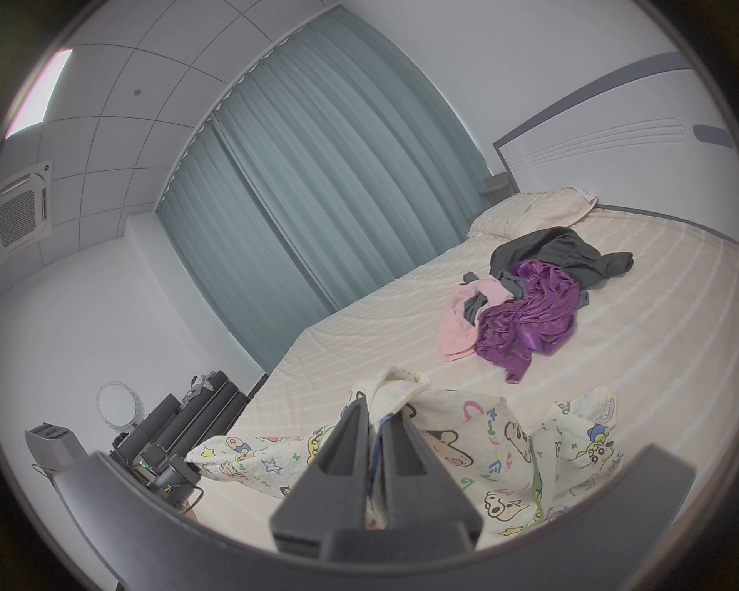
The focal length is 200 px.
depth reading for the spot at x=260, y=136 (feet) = 4.5
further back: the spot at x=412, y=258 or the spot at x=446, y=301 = spot at x=412, y=258
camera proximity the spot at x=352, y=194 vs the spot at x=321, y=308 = spot at x=352, y=194
